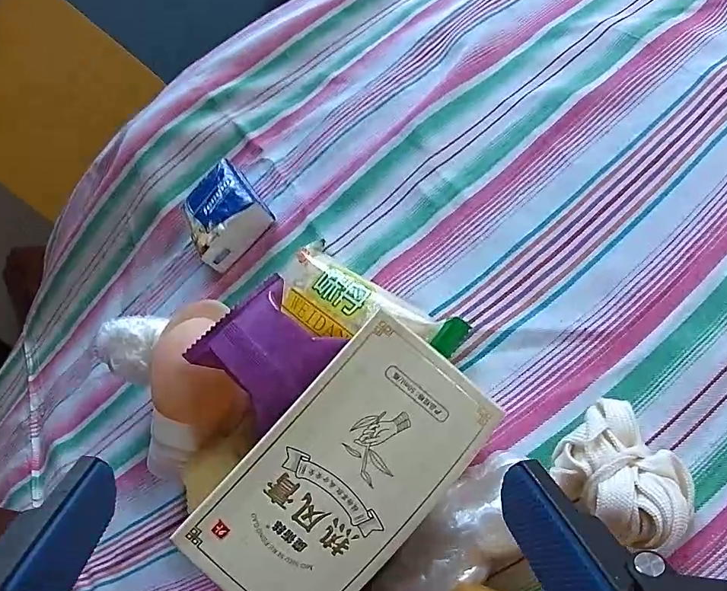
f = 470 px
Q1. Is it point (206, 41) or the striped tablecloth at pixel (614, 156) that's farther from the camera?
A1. point (206, 41)

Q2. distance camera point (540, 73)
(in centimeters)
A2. 24.0

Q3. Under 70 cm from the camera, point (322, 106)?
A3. Yes.

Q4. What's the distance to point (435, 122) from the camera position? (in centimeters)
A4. 26.4

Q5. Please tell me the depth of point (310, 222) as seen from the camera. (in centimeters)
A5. 28.2

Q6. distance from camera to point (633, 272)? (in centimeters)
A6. 16.9

